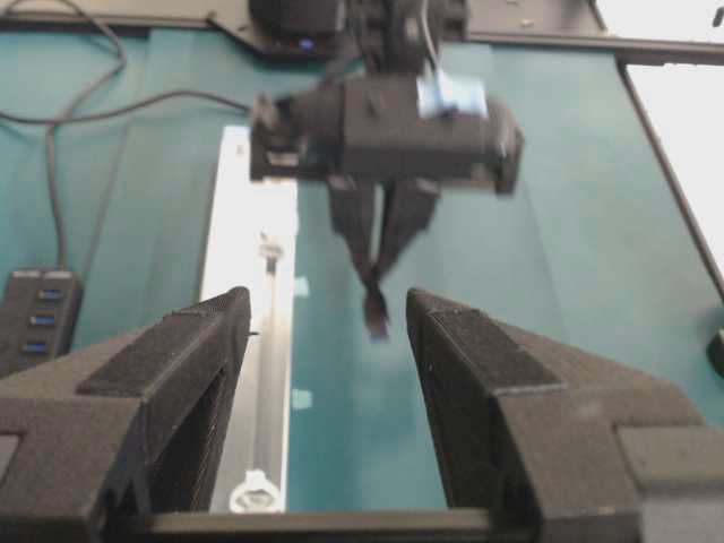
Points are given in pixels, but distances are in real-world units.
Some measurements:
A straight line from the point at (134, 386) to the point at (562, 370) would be 0.05 m long.
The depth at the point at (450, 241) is 0.56 m.
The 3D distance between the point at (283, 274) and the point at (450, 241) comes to 0.14 m.
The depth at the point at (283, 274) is 0.50 m.
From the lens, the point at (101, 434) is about 0.08 m away.
